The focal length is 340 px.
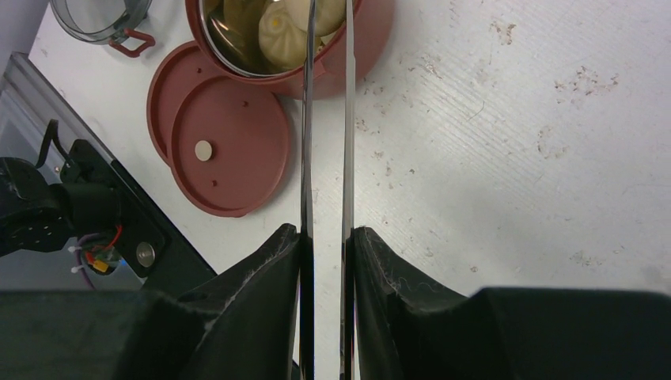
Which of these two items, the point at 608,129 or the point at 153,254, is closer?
the point at 608,129

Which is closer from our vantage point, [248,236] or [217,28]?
[217,28]

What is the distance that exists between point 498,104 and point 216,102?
264mm

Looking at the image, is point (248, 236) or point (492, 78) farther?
point (248, 236)

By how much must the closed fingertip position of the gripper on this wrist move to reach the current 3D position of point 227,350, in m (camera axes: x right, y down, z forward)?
(-0.013, 0.006, -0.098)

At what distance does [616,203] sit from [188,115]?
386 mm

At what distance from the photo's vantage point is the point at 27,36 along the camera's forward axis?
492mm

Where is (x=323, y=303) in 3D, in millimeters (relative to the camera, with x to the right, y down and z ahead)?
(-9, 110, 332)

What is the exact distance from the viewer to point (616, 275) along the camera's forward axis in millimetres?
242

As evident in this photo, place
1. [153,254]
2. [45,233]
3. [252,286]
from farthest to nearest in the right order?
1. [153,254]
2. [45,233]
3. [252,286]

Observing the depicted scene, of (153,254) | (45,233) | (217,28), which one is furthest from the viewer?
(153,254)

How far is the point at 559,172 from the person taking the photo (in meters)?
0.25

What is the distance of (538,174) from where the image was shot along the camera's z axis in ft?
0.84

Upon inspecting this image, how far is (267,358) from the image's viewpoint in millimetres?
70

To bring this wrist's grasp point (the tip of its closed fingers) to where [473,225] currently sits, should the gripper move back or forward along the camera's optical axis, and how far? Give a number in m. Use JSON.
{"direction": "forward", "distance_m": 0.128}

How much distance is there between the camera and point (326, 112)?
12.61 inches

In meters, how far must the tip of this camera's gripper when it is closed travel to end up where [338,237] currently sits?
0.17

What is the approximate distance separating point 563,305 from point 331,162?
0.29m

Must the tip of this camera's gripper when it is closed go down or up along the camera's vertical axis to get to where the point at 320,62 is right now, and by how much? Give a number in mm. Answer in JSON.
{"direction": "up", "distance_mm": 99}

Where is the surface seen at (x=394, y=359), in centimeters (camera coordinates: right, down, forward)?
(1.0, 2.8, 5.7)

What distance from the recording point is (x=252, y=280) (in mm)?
84

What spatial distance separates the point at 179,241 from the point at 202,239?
0.106ft

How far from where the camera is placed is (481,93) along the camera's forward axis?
0.884 feet

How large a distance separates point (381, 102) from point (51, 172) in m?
0.48

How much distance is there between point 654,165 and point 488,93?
0.391ft

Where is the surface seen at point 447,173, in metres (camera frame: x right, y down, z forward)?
(0.094, -0.013, 0.283)

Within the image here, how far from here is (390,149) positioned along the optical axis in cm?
30.0
